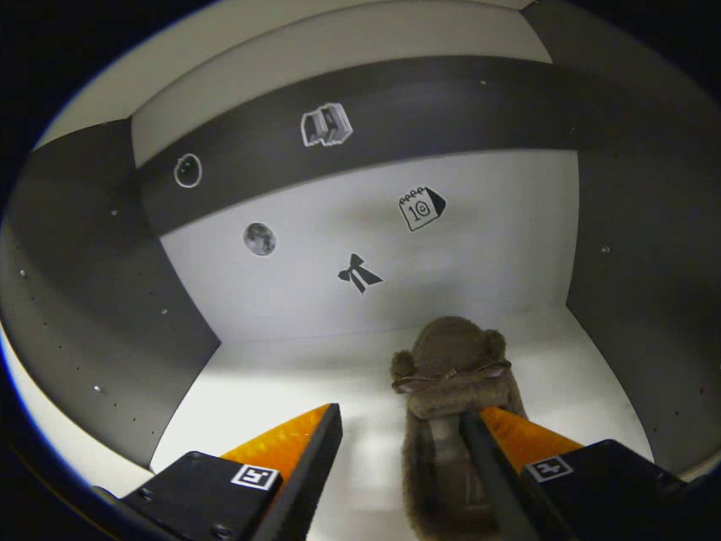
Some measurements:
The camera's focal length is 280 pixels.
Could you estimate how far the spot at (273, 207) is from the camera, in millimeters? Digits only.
262
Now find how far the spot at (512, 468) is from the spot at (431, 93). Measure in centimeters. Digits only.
28.8
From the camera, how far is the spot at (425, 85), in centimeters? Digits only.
18.2
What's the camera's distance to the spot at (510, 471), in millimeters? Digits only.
56
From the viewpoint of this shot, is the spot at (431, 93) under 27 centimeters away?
Yes
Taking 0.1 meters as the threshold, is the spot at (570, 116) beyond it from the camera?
Yes
